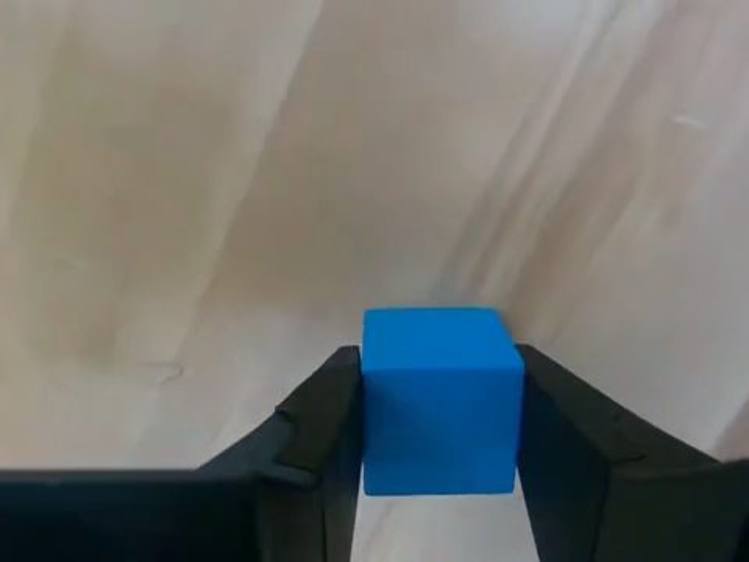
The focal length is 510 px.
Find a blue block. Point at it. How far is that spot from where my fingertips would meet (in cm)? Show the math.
Where the fingertips would meet: at (437, 374), depth ≈ 11.0 cm
Blue block: at (443, 369), depth ≈ 9.0 cm
Forward = object depth - fingertip depth = 9.0 - 11.0 = -2.0 cm
Right of the fingertips ≈ -0.1 cm
Down from the fingertips ≈ -0.4 cm
Total distance = sqrt(forward^2 + right^2 + down^2) = sqrt((-2.0)^2 + (-0.1)^2 + (-0.4)^2) = 2.0 cm
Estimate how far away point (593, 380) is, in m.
0.124
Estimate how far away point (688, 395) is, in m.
0.125
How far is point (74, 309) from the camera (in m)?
0.116
